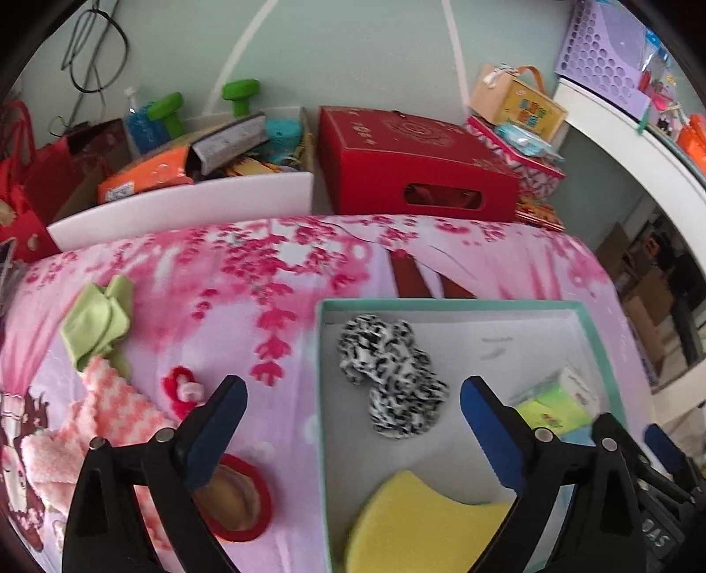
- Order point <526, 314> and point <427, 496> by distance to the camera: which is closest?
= point <427, 496>
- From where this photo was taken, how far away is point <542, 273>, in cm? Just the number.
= 27.8
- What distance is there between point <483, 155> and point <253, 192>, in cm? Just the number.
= 39.5
